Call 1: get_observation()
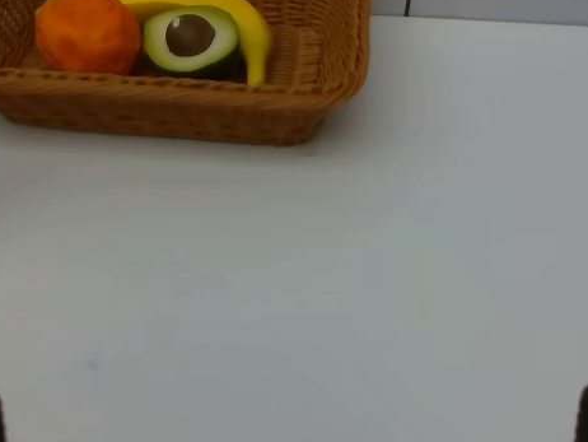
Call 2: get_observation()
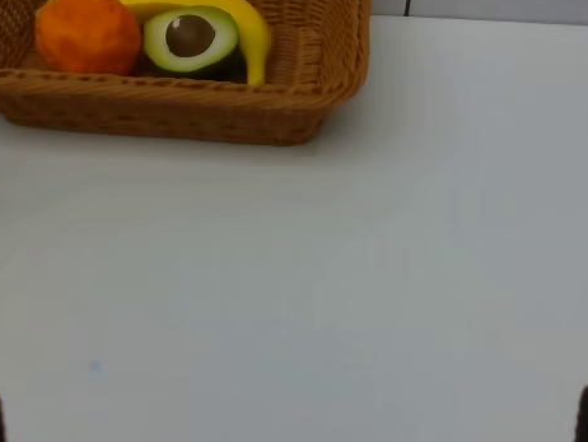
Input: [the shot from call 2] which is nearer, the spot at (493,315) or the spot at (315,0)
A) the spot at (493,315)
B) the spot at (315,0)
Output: A
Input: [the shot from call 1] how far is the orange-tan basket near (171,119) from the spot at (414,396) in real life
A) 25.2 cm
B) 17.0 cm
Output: A
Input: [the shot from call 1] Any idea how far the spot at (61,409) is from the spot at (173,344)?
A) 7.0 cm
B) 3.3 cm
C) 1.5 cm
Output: A
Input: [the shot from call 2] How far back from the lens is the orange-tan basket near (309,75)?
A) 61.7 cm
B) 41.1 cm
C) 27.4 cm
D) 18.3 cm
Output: A
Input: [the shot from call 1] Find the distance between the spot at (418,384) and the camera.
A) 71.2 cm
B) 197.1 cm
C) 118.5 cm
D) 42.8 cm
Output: D
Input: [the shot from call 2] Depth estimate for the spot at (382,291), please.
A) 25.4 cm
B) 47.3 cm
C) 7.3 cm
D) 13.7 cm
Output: B
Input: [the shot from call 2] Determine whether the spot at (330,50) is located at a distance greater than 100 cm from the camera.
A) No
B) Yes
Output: A
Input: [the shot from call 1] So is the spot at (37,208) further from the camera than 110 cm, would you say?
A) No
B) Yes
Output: A
